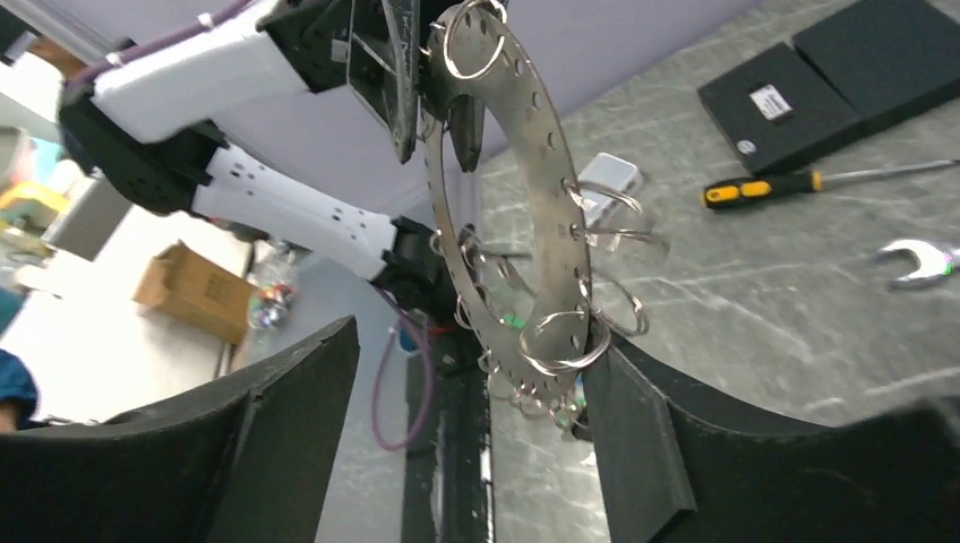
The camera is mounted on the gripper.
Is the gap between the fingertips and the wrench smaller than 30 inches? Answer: Yes.
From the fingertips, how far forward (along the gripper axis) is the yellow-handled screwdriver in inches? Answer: Roughly 11.2 inches.
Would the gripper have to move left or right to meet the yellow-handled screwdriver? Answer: Right.
